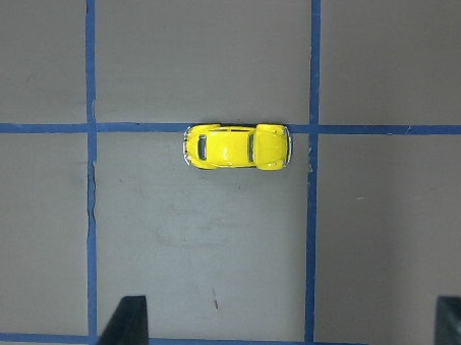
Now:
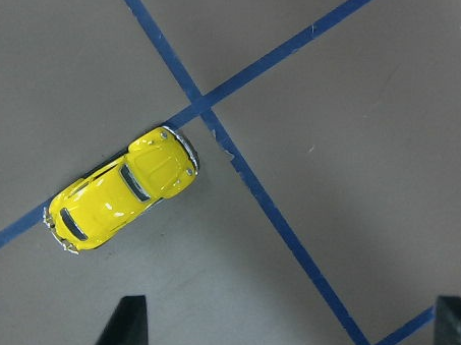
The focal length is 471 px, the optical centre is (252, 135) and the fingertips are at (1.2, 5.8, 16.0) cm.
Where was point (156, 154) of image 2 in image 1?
[272, 139]
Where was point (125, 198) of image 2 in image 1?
[241, 153]
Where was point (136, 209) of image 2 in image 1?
[240, 162]
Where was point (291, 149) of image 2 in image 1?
[347, 189]
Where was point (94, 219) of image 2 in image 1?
[214, 152]
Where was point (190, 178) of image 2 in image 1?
[280, 166]
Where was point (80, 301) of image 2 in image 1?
[167, 193]
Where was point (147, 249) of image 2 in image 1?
[225, 189]
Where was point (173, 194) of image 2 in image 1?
[263, 169]
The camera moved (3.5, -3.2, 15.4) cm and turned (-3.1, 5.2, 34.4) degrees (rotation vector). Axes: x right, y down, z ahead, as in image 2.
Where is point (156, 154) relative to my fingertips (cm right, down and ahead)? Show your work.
In image 1: (272, 139)
Lens distortion: small
Corrected for the turn = (272, 139) rotated by (3.1, -5.2, -34.4) degrees = (223, 115)
Shift in x = 223 - 156 = 67 px
Pixels from centre = 223 - 252 = -29 px
Depth = (focal length × move right - pixels from centre × move ahead) / shift = (471 × 3.5 - (-29) × 15.4) / 67 = (1648.5 - (-446.6)) / 67 = 2095.1 / 67 = 31.3 cm
Right of the camera = (x - centre x) × depth / focal length = (156 - 252) × 31.3 / 471 = -6.4 cm
Down from the camera = (y - centre y) × depth / focal length = (154 - 135) × 31.3 / 471 = 1.3 cm
From the fingertips = (right, down, depth) - fingertips = (-6.4, 1.3, 31.3) - (1.2, 5.8, 16.0) = (-7.6, -4.5, 15.3) cm
Between the fingers? no
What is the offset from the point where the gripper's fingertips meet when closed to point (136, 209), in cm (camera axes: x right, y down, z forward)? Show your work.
In image 1: (240, 162)
Lens distortion: small
Corrected for the turn = (240, 162) rotated by (3.1, -5.2, -34.4) degrees = (210, 153)
Shift in x = 210 - 136 = 74 px
Pixels from centre = 210 - 252 = -42 px
Depth = (focal length × move right - pixels from centre × move ahead) / shift = (471 × 3.5 - (-42) × 15.4) / 74 = (1648.5 - (-646.8)) / 74 = 2295.3 / 74 = 31.0 cm
Right of the camera = (x - centre x) × depth / focal length = (136 - 252) × 31.0 / 471 = -7.6 cm
Down from the camera = (y - centre y) × depth / focal length = (209 - 135) × 31.0 / 471 = 4.9 cm
From the fingertips = (right, down, depth) - fingertips = (-7.6, 4.9, 31.0) - (1.2, 5.8, 16.0) = (-8.8, -0.9, 15.0) cm
Between the fingers? no
